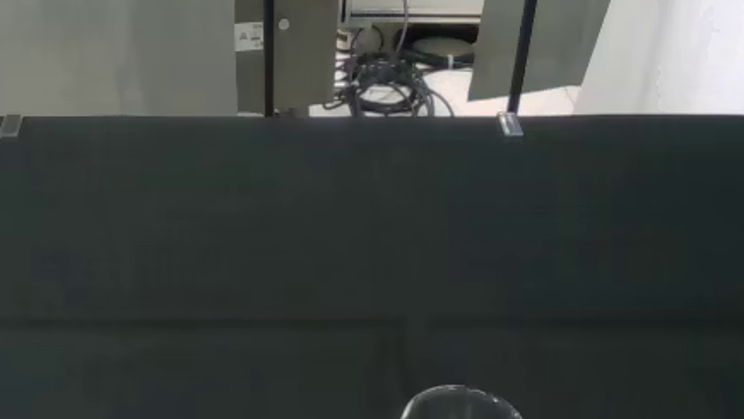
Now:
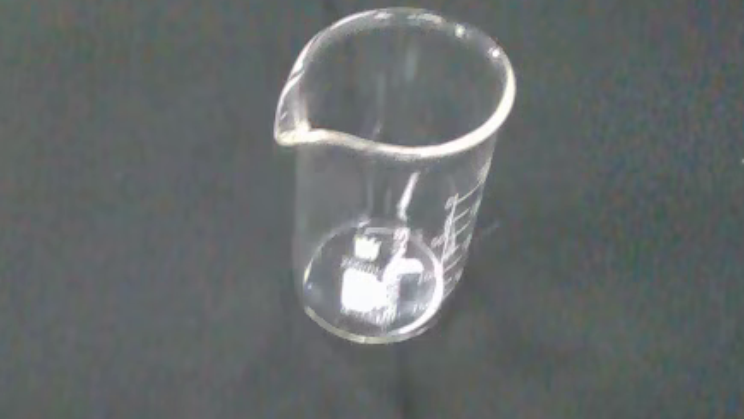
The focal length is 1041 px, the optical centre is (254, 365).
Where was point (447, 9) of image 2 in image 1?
[476, 370]
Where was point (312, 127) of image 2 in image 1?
out of view
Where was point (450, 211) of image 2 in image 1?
out of view
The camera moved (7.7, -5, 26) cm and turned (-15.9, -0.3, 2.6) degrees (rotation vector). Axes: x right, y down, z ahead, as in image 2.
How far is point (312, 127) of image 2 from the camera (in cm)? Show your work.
In image 1: out of view, so can't triangulate
Depth by eye ≈ 36.8 cm
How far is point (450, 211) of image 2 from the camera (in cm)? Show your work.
In image 1: out of view, so can't triangulate
Depth by eye ≈ 36.9 cm
